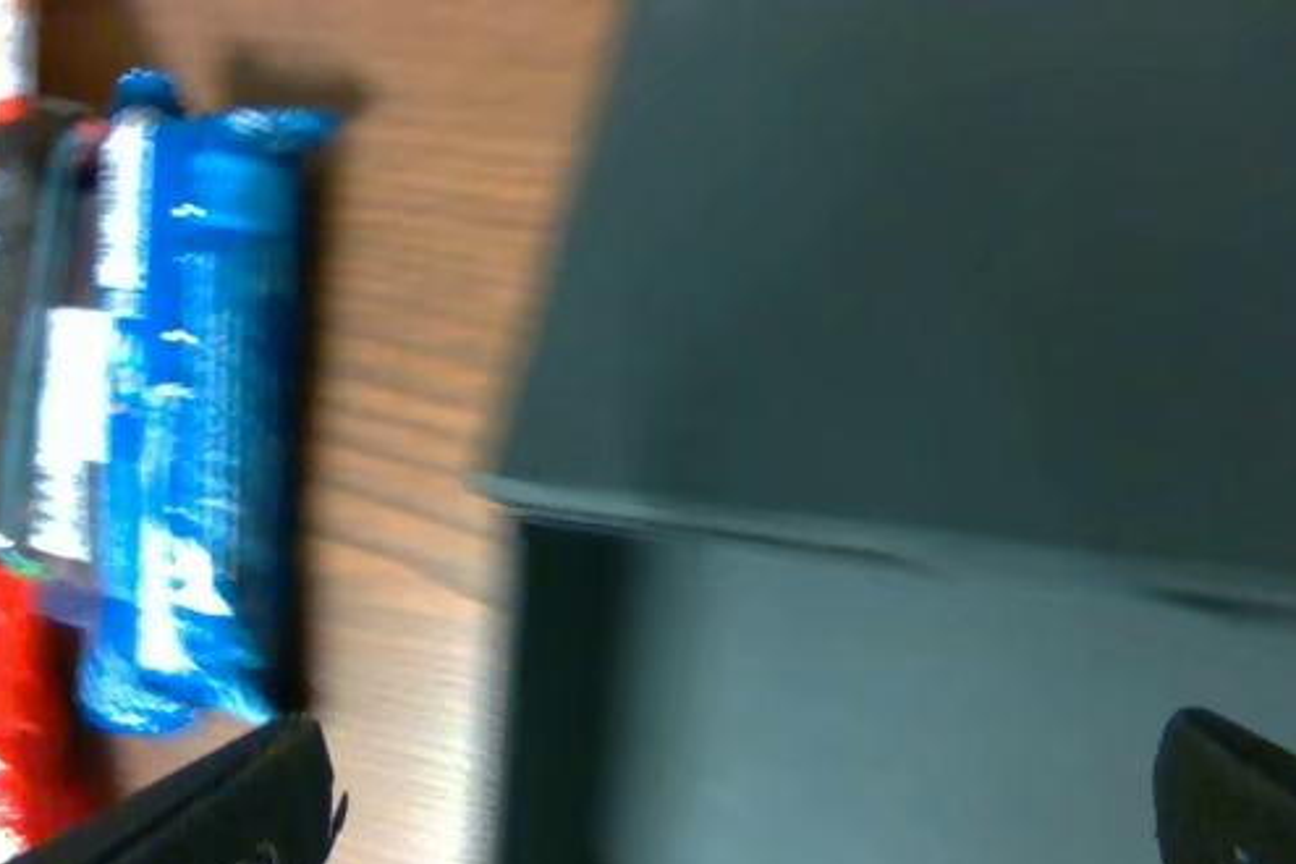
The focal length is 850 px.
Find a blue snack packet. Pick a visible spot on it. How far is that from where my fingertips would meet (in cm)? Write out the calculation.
Where the fingertips would meet: at (728, 779), depth ≈ 9.5 cm
Blue snack packet: at (200, 488), depth ≈ 21.1 cm
Forward = object depth - fingertip depth = 21.1 - 9.5 = 11.6 cm
Right of the fingertips ≈ -13.2 cm
Down from the fingertips ≈ -3.0 cm
Distance = √(forward² + right² + down²) = √(11.6² + (-13.2)² + (-3.0)²) = 17.8 cm
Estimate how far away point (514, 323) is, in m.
0.232
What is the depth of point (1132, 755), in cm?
21.0
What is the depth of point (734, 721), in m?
0.228
